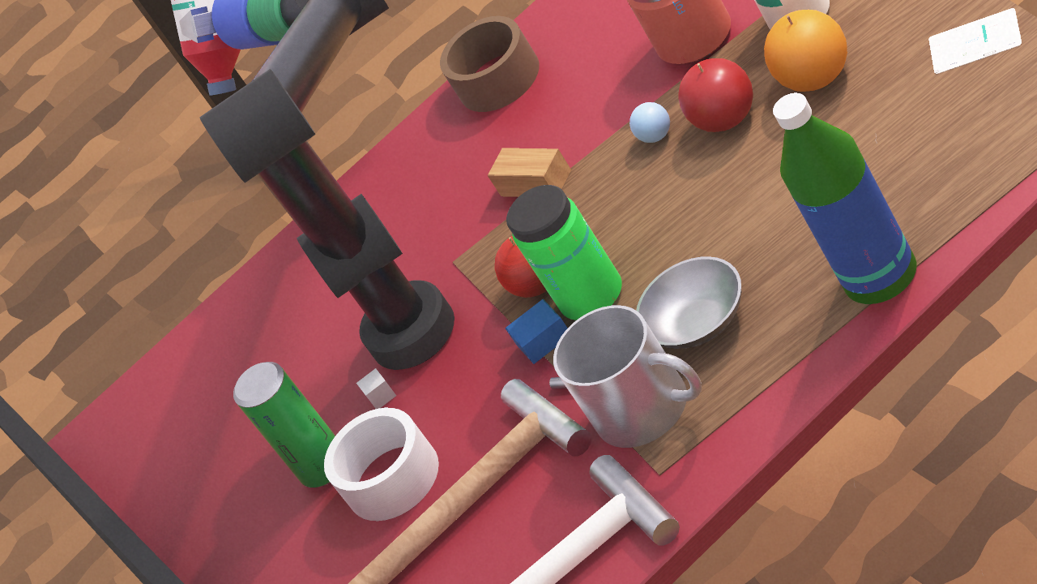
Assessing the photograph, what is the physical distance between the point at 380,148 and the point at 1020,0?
41.88 inches

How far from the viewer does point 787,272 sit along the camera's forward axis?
8.164 ft

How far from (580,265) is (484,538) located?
0.270 m

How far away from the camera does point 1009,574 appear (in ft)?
9.686

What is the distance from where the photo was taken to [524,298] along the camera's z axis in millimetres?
2625

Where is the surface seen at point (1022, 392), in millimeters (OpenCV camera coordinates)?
(576, 114, 3111)

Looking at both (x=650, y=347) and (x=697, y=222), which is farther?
(x=697, y=222)

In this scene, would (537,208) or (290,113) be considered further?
(537,208)

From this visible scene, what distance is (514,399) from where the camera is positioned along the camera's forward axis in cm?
250.5

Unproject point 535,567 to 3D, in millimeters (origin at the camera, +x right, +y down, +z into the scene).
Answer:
(14, 238, 2354)

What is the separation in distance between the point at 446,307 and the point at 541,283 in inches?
4.18

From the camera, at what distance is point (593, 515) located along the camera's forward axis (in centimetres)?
236.5

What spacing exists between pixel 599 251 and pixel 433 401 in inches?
8.61

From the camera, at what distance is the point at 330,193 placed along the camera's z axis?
245.4 centimetres

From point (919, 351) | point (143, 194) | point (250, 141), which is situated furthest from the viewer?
point (143, 194)

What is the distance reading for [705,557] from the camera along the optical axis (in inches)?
124.41

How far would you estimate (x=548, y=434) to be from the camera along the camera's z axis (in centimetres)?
246.2
